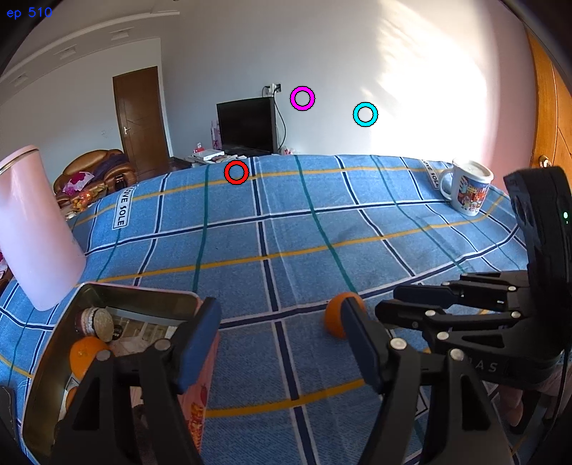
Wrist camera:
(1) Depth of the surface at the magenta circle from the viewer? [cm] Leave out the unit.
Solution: 126.5
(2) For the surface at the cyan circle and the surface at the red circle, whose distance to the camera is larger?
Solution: surface at the cyan circle
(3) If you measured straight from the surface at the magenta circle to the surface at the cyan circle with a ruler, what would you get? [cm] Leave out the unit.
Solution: 49.0
